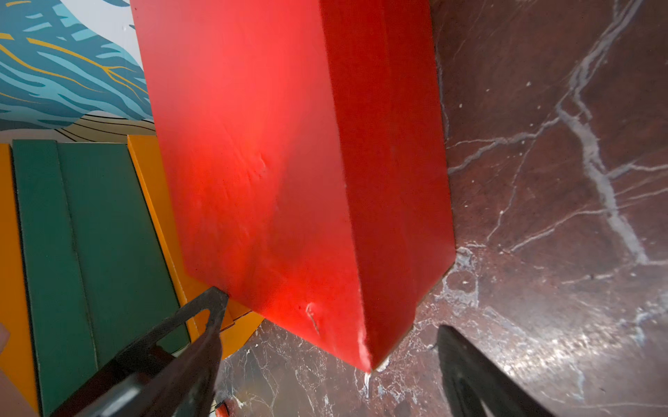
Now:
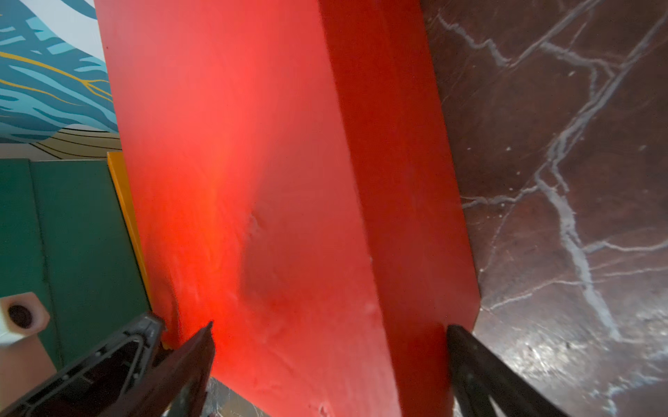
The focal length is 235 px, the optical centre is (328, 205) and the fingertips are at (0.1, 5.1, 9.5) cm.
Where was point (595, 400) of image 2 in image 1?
[621, 329]
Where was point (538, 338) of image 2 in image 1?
[561, 274]
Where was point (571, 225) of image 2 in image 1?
[595, 152]
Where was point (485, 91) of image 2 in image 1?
[504, 29]
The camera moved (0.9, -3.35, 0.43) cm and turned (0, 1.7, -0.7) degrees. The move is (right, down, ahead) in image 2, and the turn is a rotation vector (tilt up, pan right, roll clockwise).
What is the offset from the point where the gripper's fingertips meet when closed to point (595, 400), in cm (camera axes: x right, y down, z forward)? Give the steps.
Same point in image 1: (621, 329)
Lens distortion: small
With the camera's turn undone = (621, 329) rotated by (0, -1.7, 0.7) degrees = (602, 328)
Parallax in y = 328 - 400 = -72 px
Pixels from centre = 328 - 205 = 123 px
Depth = (focal length * move down - pixels from centre * move ahead) / parallax = (235 * (-3.35) - 123 * 0.43) / (-72) = (-787.25 - 52.89) / (-72) = -840.14 / (-72) = 11.7 cm
Right of the camera ≈ 13.3 cm
Down from the camera ≈ 9.1 cm
From the fingertips = (right, down, depth) - fingertips = (13.3, 9.1, 11.7) - (0.1, 5.1, 9.5) = (13.2, 4.0, 2.2) cm
If I closed now, would that point be between the fingertips? no
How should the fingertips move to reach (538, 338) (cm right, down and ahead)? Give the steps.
Same point in image 1: (561, 274)
Lens distortion: small
With the camera's turn undone = (561, 274) rotated by (0, -1.7, 0.7) degrees = (547, 275)
Parallax in y = 275 - 338 = -63 px
Pixels from centre = 275 - 205 = 70 px
Depth = (focal length * move down - pixels from centre * move ahead) / parallax = (235 * (-3.35) - 70 * 0.43) / (-63) = (-787.25 - 30.1) / (-63) = -817.35 / (-63) = 13.0 cm
Right of the camera ≈ 11.6 cm
Down from the camera ≈ 6.9 cm
From the fingertips = (right, down, depth) - fingertips = (11.6, 6.9, 13.0) - (0.1, 5.1, 9.5) = (11.5, 1.8, 3.5) cm
If I closed now, would that point be between the fingertips? no
